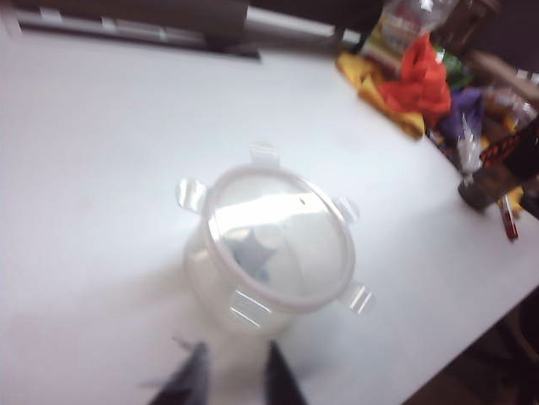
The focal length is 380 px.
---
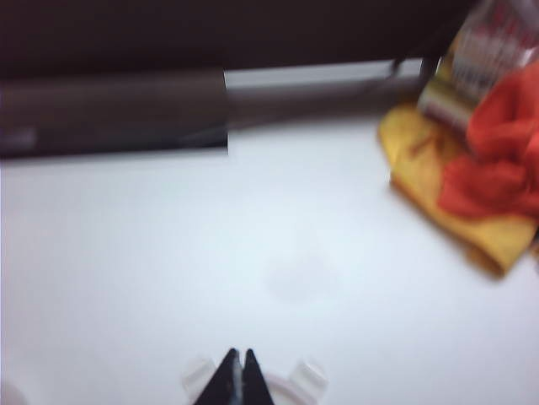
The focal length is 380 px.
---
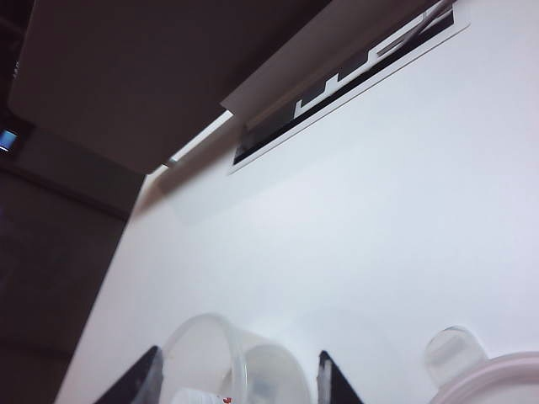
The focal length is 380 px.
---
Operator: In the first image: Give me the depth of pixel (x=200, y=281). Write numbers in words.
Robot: Thirty-eight centimetres
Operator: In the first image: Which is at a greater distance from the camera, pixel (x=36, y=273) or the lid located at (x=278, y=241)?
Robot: The lid located at (x=278, y=241)
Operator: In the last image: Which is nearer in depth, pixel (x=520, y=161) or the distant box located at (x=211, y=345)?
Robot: Pixel (x=520, y=161)
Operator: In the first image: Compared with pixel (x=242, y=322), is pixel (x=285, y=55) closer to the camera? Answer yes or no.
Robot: No
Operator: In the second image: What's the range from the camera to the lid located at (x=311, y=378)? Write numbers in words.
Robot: Thirty-seven centimetres
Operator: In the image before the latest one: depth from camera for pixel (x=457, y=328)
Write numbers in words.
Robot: Thirty-nine centimetres
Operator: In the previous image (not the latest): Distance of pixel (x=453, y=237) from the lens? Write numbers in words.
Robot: Forty-five centimetres
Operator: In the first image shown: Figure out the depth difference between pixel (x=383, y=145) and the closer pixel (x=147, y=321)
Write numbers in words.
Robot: Forty-two centimetres
